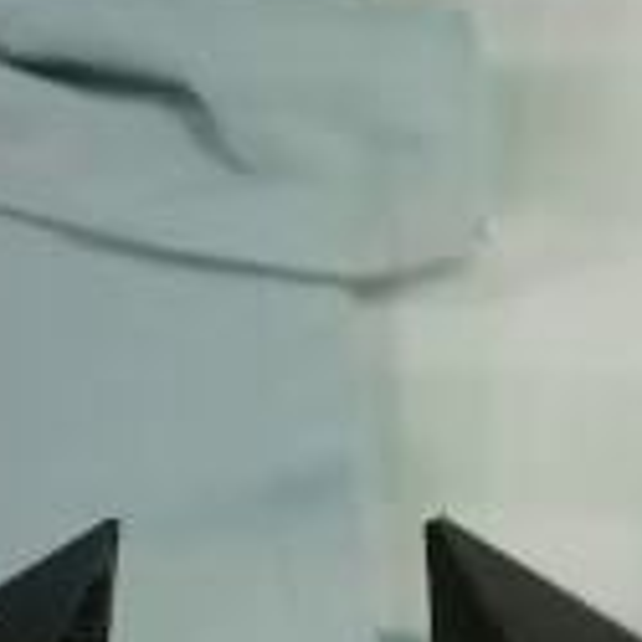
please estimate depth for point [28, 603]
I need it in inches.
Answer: approx. 6.1 in
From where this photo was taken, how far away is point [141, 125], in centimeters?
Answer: approx. 29.3 cm
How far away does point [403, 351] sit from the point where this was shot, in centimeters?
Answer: approx. 30.4 cm
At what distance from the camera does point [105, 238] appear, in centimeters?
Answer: approx. 30.3 cm
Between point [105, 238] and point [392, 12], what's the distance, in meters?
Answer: approx. 0.092 m
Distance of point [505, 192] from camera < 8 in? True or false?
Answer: false
